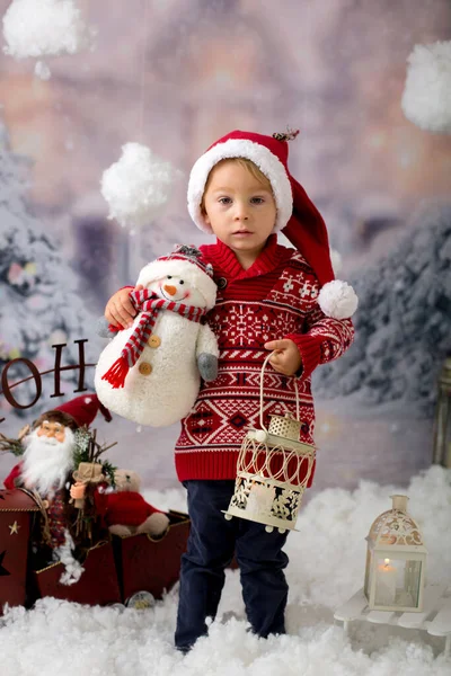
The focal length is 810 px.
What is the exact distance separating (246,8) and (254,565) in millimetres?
1548

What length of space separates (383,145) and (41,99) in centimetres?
97

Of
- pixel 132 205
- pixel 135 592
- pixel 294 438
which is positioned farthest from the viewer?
pixel 132 205

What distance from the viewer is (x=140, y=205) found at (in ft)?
7.30

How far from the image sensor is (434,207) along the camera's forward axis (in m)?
2.34

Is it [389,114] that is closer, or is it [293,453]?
[293,453]

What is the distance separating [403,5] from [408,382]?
107 cm

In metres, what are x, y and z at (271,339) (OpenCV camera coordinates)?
(0.08, 0.00, 1.38)

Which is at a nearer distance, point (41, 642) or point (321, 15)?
point (41, 642)

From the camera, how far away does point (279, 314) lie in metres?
1.40

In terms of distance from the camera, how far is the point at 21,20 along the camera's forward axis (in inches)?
85.2

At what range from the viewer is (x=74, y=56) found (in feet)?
7.25

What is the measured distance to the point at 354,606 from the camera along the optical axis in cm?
147

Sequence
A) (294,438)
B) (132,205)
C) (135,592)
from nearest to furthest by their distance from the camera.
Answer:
(294,438) → (135,592) → (132,205)

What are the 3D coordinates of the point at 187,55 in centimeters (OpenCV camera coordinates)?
(-10, -78, 225)

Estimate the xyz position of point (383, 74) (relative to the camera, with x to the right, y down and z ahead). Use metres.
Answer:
(0.45, -0.74, 2.28)

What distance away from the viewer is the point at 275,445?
1.28 metres

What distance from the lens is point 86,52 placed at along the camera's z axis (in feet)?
7.27

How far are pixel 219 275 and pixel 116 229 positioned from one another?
35.9 inches

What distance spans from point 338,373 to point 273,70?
88 centimetres

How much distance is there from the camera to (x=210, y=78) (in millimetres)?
2254

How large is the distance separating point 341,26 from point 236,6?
0.98ft

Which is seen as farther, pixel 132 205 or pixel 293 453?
pixel 132 205
